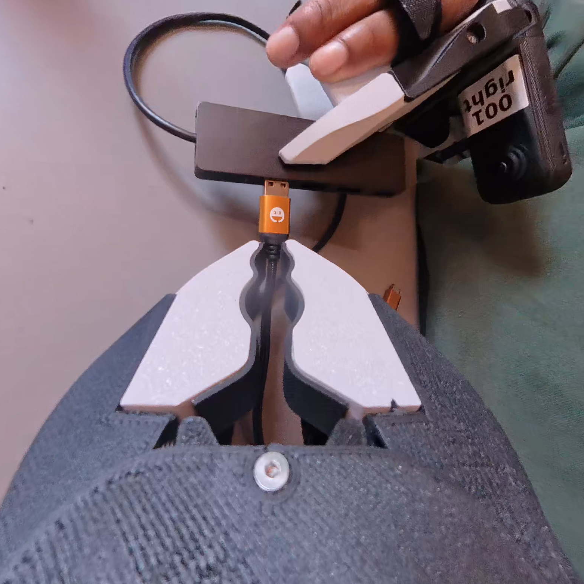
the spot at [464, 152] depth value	356 mm
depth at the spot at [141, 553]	43 mm
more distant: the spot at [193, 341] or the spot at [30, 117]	The spot at [30, 117]
